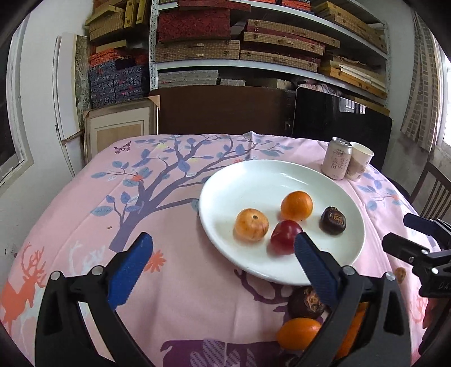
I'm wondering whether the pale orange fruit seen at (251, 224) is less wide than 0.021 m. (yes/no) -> No.
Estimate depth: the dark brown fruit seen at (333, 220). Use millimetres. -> Estimated at 209 mm.
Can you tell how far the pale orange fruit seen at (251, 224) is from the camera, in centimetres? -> The pale orange fruit seen at (251, 224) sits about 19.6 cm away.
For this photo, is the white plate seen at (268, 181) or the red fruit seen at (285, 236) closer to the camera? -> The red fruit is nearer.
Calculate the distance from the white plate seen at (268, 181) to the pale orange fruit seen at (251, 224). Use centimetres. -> It's about 14.1 cm.
